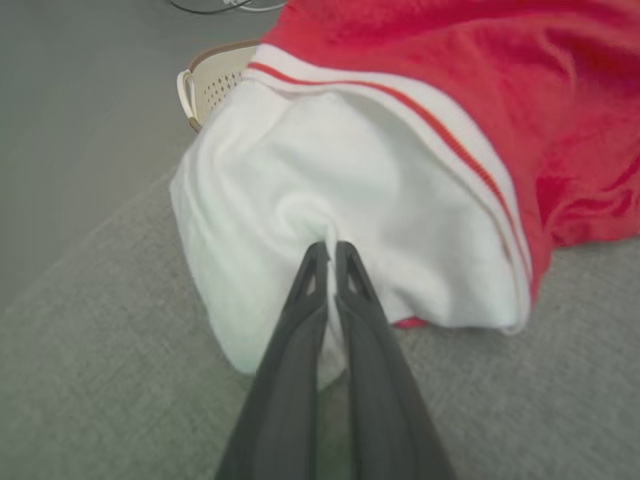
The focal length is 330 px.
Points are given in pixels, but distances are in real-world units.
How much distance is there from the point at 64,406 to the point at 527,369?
6.44 inches

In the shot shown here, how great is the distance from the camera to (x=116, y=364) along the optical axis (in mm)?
127

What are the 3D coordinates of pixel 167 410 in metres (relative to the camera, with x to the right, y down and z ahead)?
(-0.053, 0.059, 0.117)

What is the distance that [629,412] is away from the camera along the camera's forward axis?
0.311ft

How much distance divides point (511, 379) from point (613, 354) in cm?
3.8

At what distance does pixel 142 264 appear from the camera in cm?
14.8

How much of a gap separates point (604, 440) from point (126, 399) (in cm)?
15.8

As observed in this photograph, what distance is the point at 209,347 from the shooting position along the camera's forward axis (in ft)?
0.413

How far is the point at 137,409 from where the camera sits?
0.389 feet

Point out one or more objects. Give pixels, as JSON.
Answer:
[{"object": "garment", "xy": [348, 167]}]

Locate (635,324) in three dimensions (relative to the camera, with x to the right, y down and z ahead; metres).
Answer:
(0.113, 0.031, 0.108)

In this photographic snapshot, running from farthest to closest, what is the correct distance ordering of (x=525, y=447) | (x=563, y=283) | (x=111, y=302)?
1. (x=111, y=302)
2. (x=563, y=283)
3. (x=525, y=447)

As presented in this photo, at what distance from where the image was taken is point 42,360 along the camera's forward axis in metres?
0.129

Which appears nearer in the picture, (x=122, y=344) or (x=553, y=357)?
(x=553, y=357)

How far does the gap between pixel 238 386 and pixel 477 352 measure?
0.275ft

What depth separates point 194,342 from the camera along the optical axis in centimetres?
12.8

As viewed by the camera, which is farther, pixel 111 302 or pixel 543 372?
pixel 111 302

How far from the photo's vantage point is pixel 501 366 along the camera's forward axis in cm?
10.7
